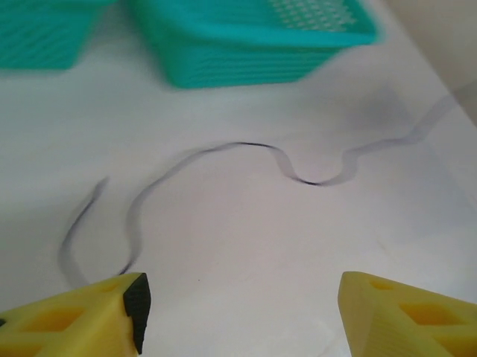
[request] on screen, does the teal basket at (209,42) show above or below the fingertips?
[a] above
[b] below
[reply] [a]
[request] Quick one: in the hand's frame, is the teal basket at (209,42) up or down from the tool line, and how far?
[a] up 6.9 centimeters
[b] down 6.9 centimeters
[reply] [a]
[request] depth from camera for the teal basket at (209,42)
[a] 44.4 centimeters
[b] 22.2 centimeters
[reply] [b]
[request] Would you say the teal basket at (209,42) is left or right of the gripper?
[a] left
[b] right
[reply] [a]
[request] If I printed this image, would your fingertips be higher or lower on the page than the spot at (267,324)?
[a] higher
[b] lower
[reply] [a]
